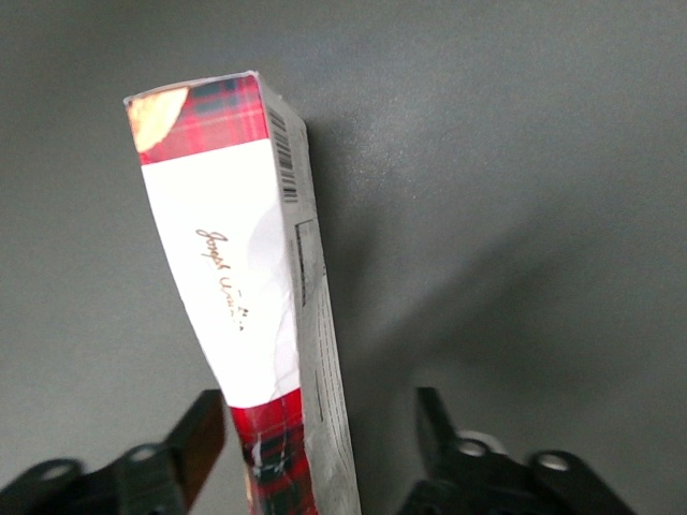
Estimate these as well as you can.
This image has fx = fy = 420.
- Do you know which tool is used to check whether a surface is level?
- A spirit level
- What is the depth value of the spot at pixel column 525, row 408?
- Estimated at 21.2 centimetres.
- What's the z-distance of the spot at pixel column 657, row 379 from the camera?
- 20.1 centimetres, roughly.
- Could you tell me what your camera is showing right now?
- A white box with red tartan patterned ends is on a plain grey surface, with your two black gripper fingers at the bottom of the view.
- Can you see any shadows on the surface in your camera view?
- Yes, soft dark shadows fall on the grey surface on the right side of the view.
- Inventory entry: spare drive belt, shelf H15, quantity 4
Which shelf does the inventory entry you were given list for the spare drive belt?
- Shelf H15
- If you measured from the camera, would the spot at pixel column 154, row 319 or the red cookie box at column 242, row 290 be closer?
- The red cookie box at column 242, row 290, it seems.
